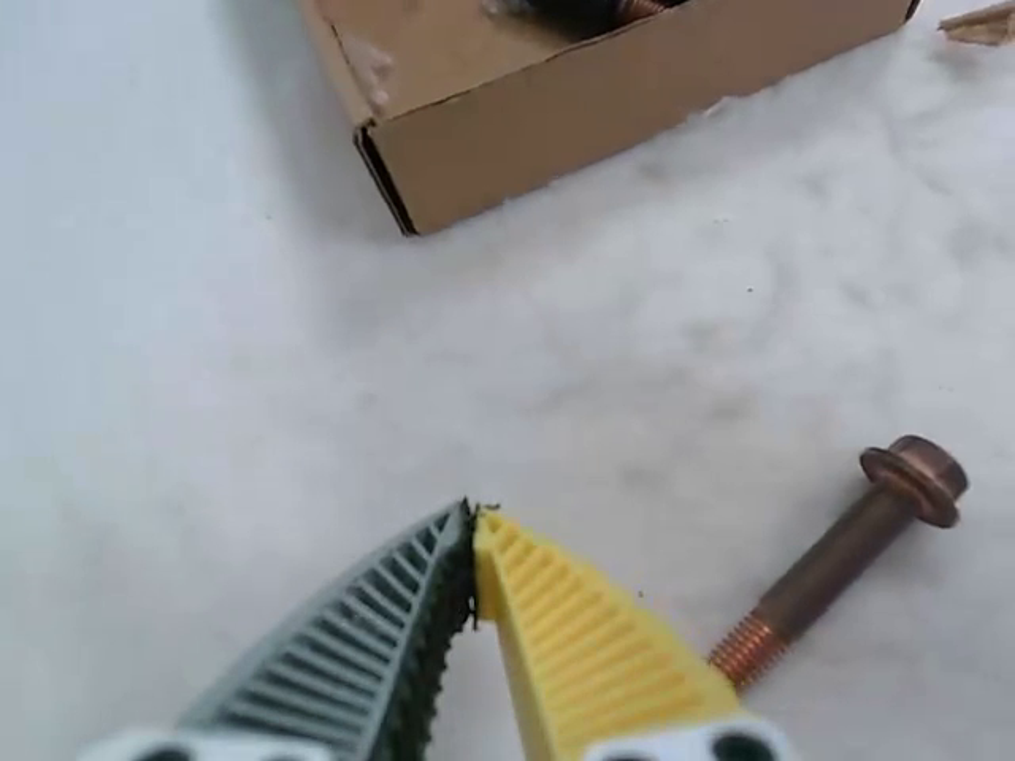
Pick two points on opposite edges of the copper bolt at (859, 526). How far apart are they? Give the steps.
Real size ≈ 5.8 cm
Endpoints: (729, 631), (950, 455)
Size in the image = √((950 - 729)² + (631 - 455)²) = 283 px
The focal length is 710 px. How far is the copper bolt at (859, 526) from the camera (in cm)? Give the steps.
Distance from the camera = focal length × real size / size in the image = 710 × 5.8 / 283 = 14.6 cm
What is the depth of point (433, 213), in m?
0.203
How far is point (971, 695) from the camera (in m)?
0.142
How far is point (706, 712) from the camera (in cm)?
8.4
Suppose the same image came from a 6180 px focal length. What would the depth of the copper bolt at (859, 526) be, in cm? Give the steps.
Distance from the camera = focal length × real size / size in the image = 6180 × 5.8 / 283 = 126.7 cm
